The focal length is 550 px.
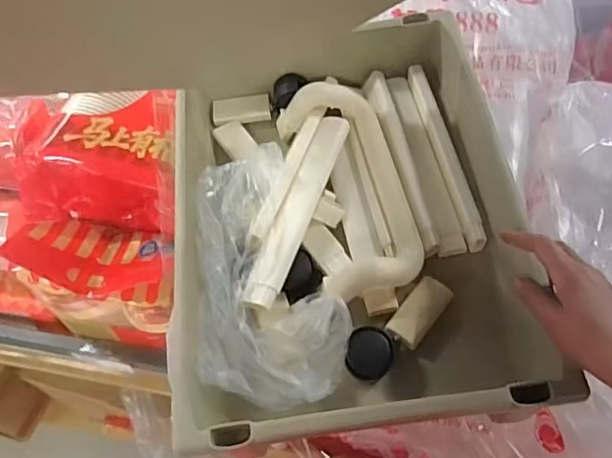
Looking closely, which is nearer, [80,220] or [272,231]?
[272,231]

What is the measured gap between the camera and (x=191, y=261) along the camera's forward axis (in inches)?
21.07

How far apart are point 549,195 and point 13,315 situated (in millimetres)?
786

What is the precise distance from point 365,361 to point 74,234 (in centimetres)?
43.1

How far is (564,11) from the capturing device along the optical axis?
779mm

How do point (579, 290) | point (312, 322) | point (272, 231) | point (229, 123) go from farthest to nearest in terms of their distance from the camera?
point (229, 123) > point (272, 231) > point (312, 322) > point (579, 290)

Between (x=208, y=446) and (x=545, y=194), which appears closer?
(x=208, y=446)

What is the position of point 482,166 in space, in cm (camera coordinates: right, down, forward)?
(18.6, -6.6, 57.7)

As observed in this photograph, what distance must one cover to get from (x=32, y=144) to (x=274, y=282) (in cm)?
40.8

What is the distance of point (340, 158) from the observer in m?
0.642

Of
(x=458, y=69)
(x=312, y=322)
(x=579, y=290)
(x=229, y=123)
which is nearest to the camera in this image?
(x=579, y=290)

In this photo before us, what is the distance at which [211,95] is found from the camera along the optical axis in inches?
28.04

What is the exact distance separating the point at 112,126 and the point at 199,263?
274 millimetres

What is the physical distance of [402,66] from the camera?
0.685 m

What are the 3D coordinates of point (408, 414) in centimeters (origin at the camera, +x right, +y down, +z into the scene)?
(8.4, 15.2, 44.9)

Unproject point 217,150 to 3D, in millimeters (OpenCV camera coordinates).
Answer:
(-109, -97, 685)

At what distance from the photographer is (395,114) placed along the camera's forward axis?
65.1 centimetres

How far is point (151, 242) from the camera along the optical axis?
2.427ft

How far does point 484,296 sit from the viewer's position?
1.810ft

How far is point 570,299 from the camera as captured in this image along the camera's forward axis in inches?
16.86

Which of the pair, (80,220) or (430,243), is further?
(80,220)

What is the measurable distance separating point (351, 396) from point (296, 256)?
0.475 ft

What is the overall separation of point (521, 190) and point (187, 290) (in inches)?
15.67
